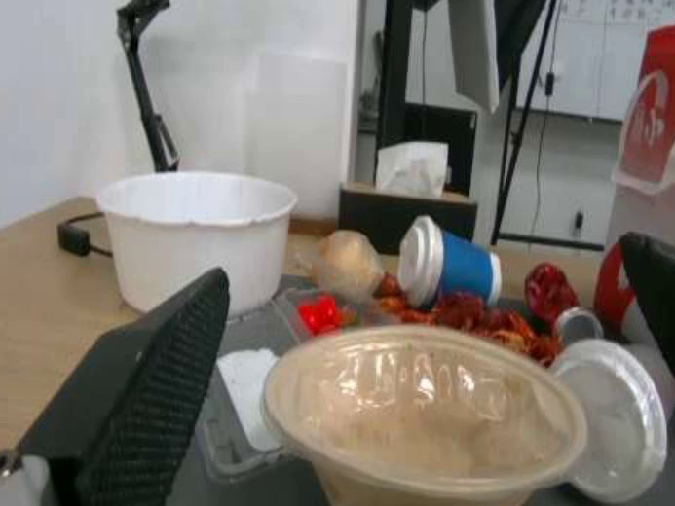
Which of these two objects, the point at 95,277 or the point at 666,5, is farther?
the point at 666,5

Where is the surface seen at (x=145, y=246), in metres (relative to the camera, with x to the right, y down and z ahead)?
(-0.186, -0.005, 0.485)

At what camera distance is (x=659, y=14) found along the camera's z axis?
2.30m

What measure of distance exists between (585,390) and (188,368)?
0.965ft

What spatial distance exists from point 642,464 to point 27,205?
3.186 feet

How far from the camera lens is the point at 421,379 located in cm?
34.8

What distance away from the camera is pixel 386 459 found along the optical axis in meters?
0.32

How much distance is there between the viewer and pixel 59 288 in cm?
55.9

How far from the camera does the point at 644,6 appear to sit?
2.30 metres

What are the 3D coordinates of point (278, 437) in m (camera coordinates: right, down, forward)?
(-0.030, 0.074, 0.262)

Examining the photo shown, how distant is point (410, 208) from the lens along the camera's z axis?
734mm

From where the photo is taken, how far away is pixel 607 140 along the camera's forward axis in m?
2.79

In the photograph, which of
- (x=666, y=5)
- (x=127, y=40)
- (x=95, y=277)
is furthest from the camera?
(x=666, y=5)

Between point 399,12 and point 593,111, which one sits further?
point 593,111

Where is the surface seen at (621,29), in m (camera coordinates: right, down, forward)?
(1.511, -0.887, 2.329)

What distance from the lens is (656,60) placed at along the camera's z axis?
480mm

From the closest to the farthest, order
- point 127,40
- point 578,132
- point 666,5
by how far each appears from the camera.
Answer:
point 127,40 → point 666,5 → point 578,132

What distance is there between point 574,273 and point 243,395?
581 millimetres

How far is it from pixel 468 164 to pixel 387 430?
2.56 m

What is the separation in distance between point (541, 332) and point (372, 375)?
26.1 cm

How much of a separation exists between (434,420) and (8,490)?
1.000ft

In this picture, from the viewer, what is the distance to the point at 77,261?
2.087 feet

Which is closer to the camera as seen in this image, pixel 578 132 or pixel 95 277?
pixel 95 277
